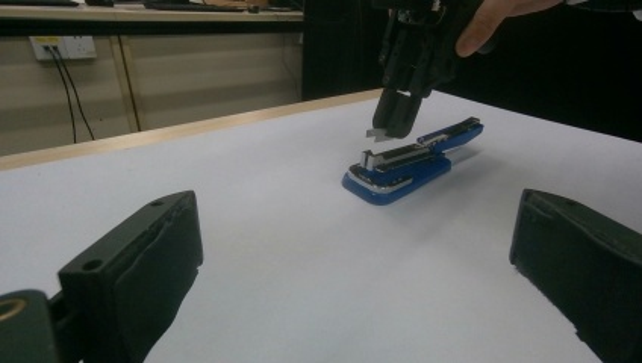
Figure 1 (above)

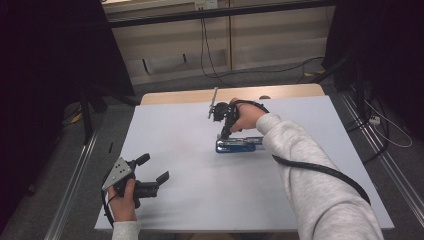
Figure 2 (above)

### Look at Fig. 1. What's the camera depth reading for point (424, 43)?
0.276 metres

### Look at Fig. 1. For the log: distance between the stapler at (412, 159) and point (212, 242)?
0.212 metres

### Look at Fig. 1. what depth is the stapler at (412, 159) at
0.342 metres

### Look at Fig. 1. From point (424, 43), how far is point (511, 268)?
0.192 metres

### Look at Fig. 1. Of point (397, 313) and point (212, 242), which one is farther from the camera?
point (212, 242)

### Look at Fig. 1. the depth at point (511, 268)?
0.244 metres

